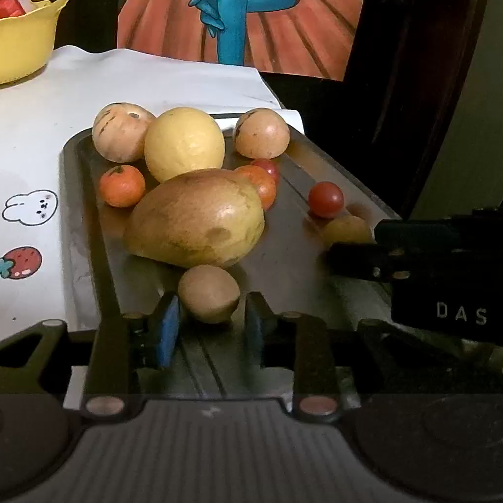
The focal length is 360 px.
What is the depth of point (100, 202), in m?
0.236
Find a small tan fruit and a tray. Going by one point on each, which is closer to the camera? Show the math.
Small tan fruit: pixel (209, 293), depth ~ 15.1 cm
Tray: pixel (91, 245), depth ~ 20.2 cm
Comparison: 15.1 < 20.2
Answer: small tan fruit
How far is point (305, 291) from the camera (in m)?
0.191
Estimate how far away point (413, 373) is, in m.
0.064
